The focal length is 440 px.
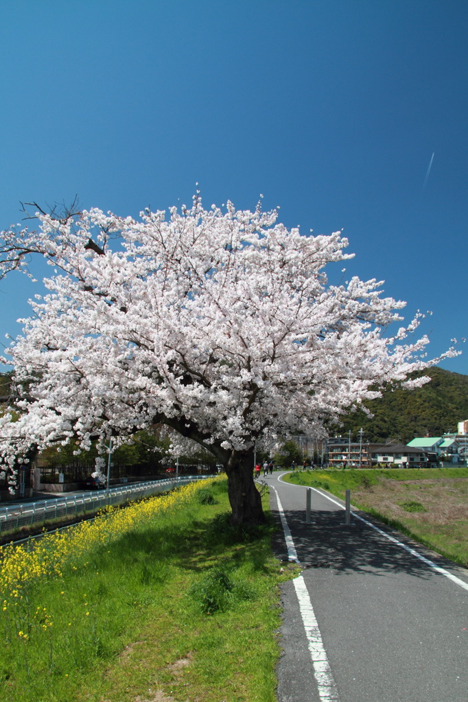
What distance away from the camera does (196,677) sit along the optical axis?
4109 millimetres

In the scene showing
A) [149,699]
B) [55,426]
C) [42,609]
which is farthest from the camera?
[55,426]

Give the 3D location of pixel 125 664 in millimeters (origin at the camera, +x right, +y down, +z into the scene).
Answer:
(-1087, 3156, 4461)

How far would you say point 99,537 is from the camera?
11.6 m

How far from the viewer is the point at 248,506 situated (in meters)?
11.5

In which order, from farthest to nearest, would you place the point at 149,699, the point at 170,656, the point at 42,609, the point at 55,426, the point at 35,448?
the point at 35,448
the point at 55,426
the point at 42,609
the point at 170,656
the point at 149,699

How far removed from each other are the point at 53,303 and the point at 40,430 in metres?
3.64

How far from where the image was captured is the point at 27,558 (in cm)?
933

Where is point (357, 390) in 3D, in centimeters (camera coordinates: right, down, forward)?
(299, 96, 1078)

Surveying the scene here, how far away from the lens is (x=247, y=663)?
13.9 ft

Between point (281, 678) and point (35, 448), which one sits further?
point (35, 448)

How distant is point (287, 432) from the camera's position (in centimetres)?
1245

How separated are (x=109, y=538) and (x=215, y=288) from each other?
711 cm

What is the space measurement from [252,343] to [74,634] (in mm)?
5368

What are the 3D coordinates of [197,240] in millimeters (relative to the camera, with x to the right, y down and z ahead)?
(-956, -2941, 11773)

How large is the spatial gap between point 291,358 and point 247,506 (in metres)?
4.66

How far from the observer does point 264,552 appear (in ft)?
28.4

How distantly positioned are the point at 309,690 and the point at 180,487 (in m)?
32.0

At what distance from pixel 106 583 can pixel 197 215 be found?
8.85 metres

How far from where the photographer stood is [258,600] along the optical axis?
237 inches

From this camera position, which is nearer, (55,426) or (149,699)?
(149,699)

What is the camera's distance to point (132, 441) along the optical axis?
10828 millimetres

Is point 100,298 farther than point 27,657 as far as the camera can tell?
Yes
